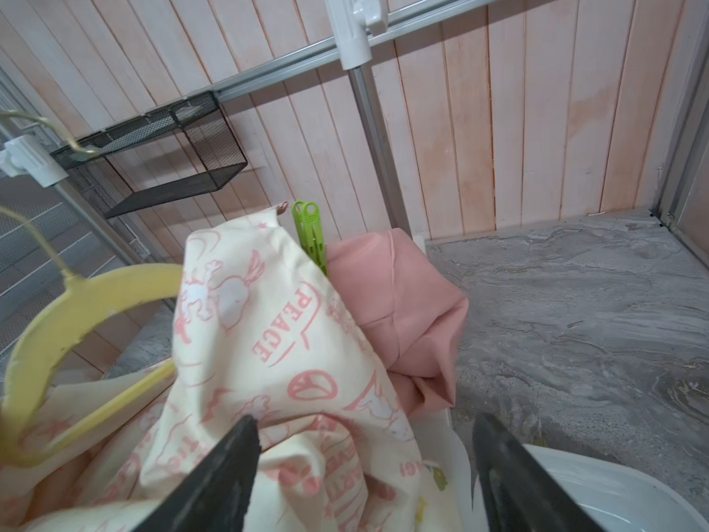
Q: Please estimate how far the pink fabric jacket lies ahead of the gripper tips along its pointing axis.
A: 14cm.
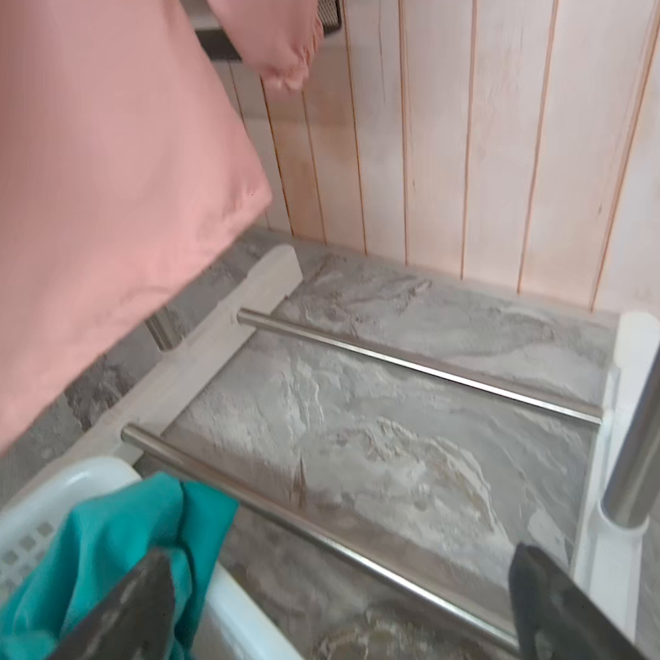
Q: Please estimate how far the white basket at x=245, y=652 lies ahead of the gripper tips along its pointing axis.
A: 5cm.
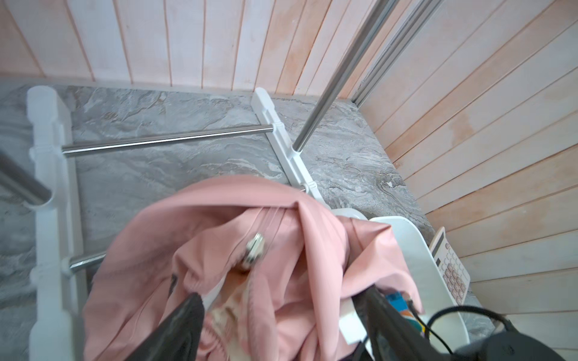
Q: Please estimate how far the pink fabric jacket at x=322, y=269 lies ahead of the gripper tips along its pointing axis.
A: 4cm.
